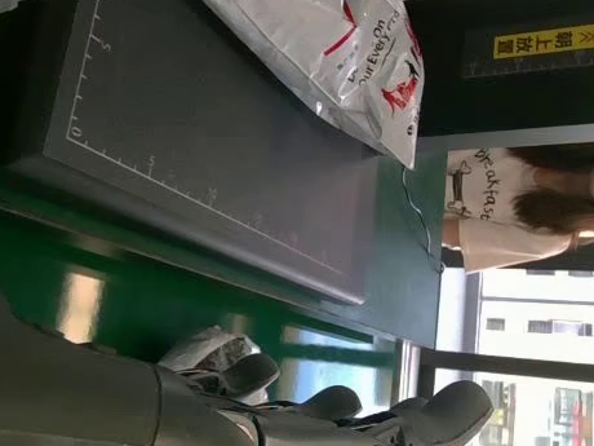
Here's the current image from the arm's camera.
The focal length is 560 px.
Estimate the depth separation of pixel <522, 0> relative to pixel <30, 71>.
=> 24.9 centimetres
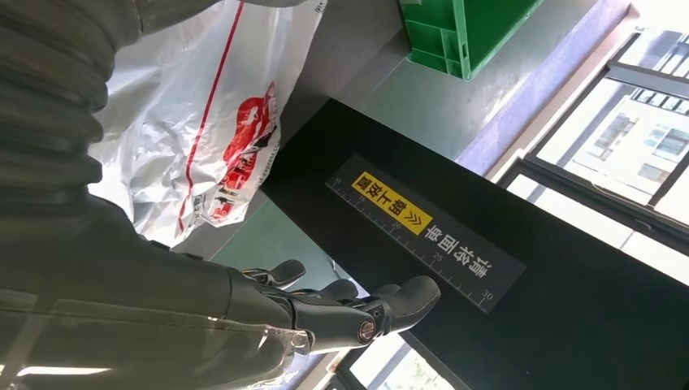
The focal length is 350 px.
Estimate the depth separation of pixel <247, 158> relative to pixel <583, 361>.
=> 12.0 centimetres
